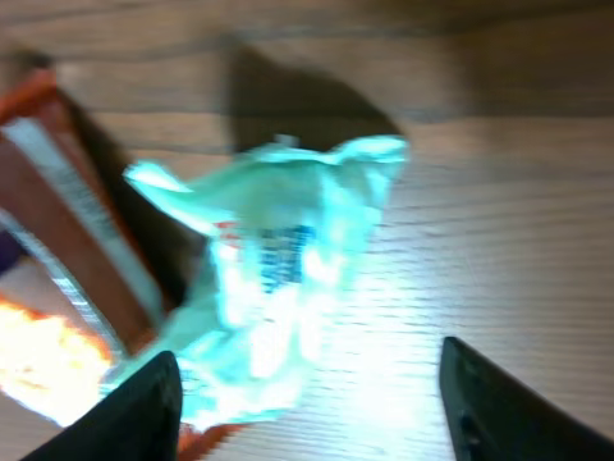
i need the depth for the wooden table seen at (x=558, y=258)

5.6 inches

Which of pixel (x=8, y=87) or pixel (x=280, y=366) is the shorter distance from the camera?

Pixel (x=280, y=366)

What's the distance between the wooden table seen at (x=558, y=258) and pixel (x=108, y=363)?

6.6 inches

Please tell me the depth of pixel (x=269, y=191) as seen from the camera.

4.8 inches

Depth estimate for the crumpled teal packet seen at (x=278, y=274), please.

4.9 inches

dist the crumpled teal packet seen at (x=278, y=274) to pixel (x=8, y=87)?

5.3 inches

